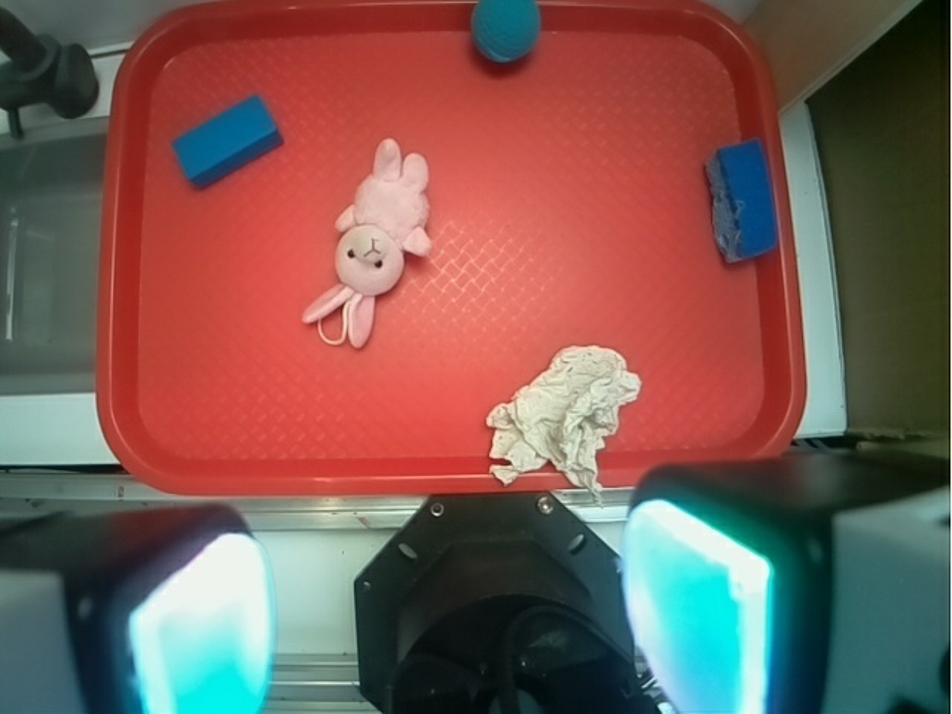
If the blue block at [226, 140] and the blue crocheted ball were swept leftward together in the camera's view, which of the blue crocheted ball or the blue block at [226, 140] would be at the back, liable to be bumped from behind?
A. the blue block B. the blue crocheted ball
B
Would the claim 'the blue crocheted ball sits to the left of the blue block at [226, 140] from the camera's view' be accurate?
A. yes B. no
B
When a scanner sweeps this picture from top to bottom, does it reach the blue crocheted ball later than the blue block at [226, 140]?
A. yes B. no
B
